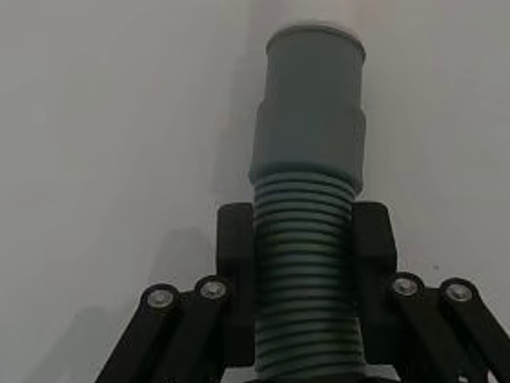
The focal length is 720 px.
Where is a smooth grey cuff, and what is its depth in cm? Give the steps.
Position in the image: (312, 97)
Endpoints: (261, 101), (361, 110)
Apparent size = sqrt((361 - 261)^2 + (110 - 101)^2) = 100 px
True size ≈ 2.4 cm
Distance = focal length * true size / apparent size = 720 * 2.4 / 100 = 17.3 cm
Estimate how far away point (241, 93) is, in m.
0.206
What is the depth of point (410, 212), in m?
0.173
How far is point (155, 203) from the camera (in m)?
0.193
